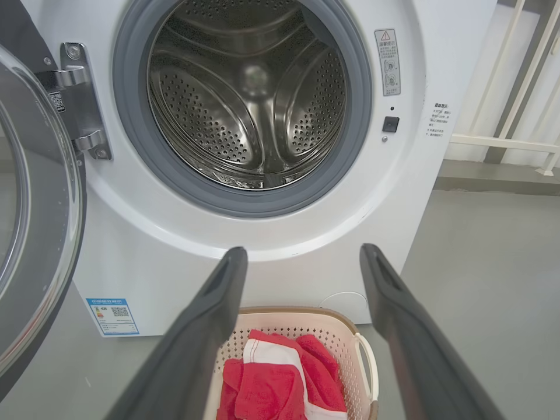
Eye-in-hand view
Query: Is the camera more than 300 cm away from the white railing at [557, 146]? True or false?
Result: False
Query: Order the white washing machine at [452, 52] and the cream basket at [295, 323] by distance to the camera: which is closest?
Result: white washing machine
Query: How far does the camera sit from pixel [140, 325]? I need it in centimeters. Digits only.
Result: 56.4
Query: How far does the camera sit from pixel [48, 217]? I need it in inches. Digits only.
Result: 10.5
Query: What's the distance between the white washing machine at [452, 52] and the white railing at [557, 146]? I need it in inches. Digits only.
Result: 59.1
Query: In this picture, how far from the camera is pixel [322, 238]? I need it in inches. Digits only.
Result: 18.1
